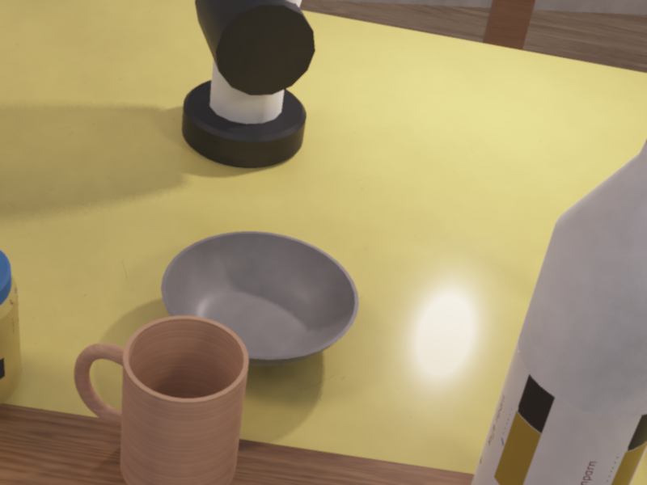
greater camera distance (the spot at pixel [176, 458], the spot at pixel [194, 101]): The spot at pixel [194, 101].
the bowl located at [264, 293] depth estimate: 0.851 metres.
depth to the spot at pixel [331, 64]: 1.179 metres.
